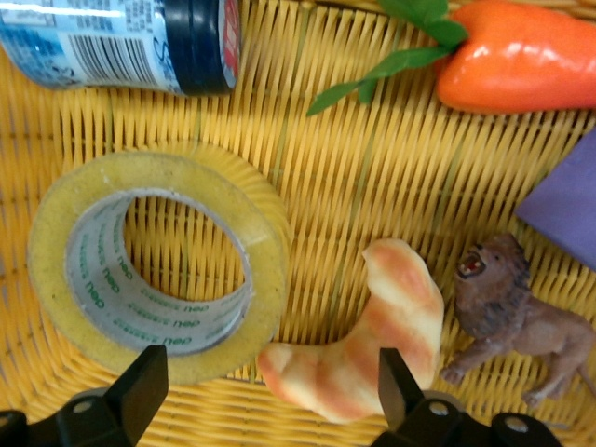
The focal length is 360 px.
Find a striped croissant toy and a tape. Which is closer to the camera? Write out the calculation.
Striped croissant toy: pixel (331, 379), depth ≈ 19.5 cm
Tape: pixel (96, 298), depth ≈ 17.1 cm
Compare the depths: 17.1 < 19.5
Closer: tape
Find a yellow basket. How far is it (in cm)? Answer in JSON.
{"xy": [426, 174], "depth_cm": 18.5}
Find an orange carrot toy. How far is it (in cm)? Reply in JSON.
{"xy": [520, 58], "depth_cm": 13.5}
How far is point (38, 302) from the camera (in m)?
0.205
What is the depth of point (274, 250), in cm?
15.0
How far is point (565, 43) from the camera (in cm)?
13.7
